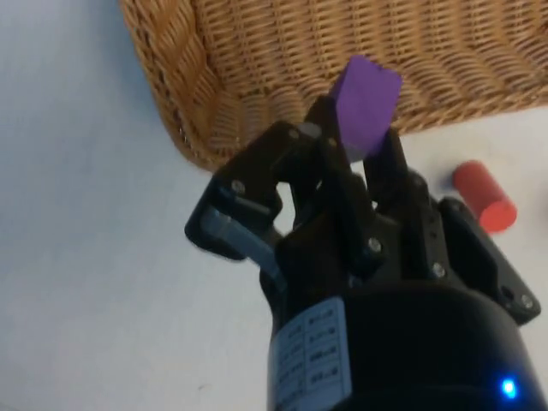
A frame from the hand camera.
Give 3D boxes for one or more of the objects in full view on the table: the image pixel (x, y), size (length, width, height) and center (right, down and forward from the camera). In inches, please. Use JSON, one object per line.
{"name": "red cylinder", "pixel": [495, 211], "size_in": [1.5, 1.0, 2.0], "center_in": [6.4, -0.4, 16.2]}

